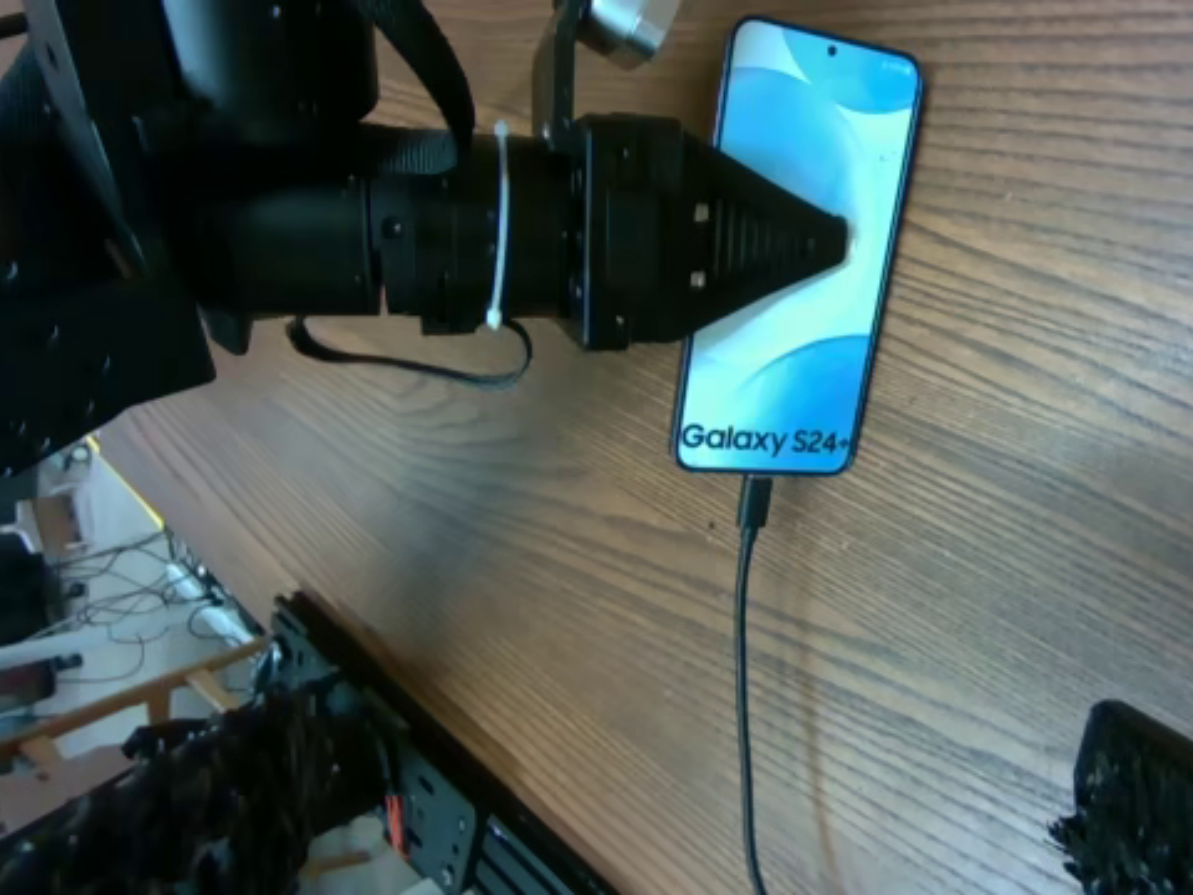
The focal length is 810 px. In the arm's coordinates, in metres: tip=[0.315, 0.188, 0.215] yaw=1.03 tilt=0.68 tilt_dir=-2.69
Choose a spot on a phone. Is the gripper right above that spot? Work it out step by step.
Phone: pixel (818, 115)
Spot straight below the gripper: (1074, 502)
Gap right in the picture: about -0.083 m
Gap up in the picture: about 0.136 m
Picture right, in the arm's axes = (cos(yaw), sin(yaw)) = (cos(1.03), sin(1.03)) = (0.515, 0.857)
Picture up, in the arm's axes = (-sin(yaw), cos(yaw)) = (-0.857, 0.515)
Move = gap right * picture right + gap up * picture up = -0.083 * (0.515, 0.857) + 0.136 * (-0.857, 0.515) = (-0.159, -0.001) m
Target = tip + move = (0.315, 0.188) + (-0.159, -0.001) = (0.156, 0.187) m
Distance to move = sqrt((-0.159)^2 + (-0.001)^2) = 0.159 m
Lined up (within 0.02 m)? 0.159 >= 0.02, so no
